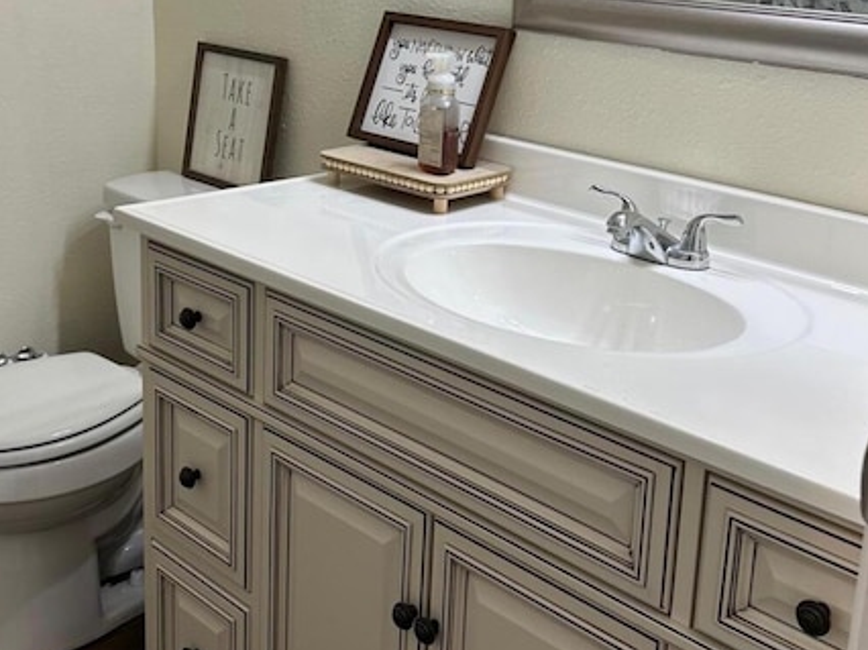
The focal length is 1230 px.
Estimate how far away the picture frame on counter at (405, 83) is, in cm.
197.8
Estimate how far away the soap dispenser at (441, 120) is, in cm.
180.9
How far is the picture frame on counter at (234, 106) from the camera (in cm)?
235.9
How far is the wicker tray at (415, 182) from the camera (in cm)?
183.4
